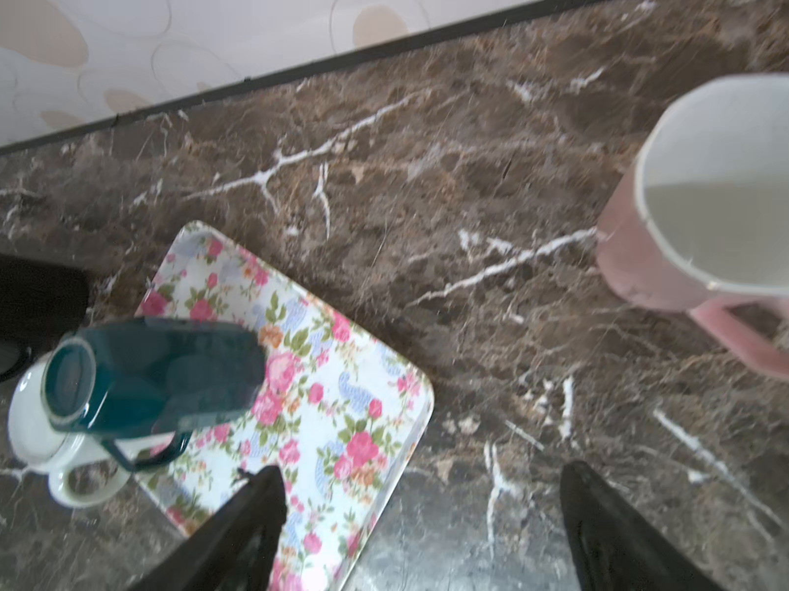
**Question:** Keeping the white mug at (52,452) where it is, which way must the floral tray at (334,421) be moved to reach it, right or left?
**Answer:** Left

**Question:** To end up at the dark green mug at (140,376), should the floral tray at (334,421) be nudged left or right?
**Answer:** Left

